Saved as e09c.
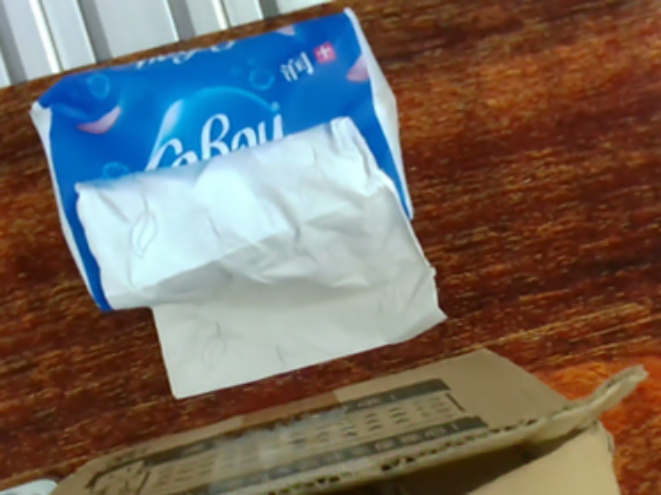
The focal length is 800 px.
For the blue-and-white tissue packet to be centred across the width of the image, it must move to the right.
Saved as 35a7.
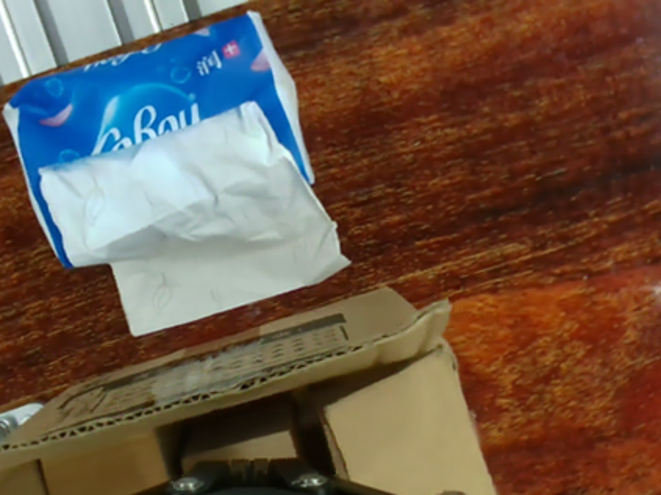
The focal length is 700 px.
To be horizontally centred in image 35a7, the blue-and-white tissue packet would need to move right.
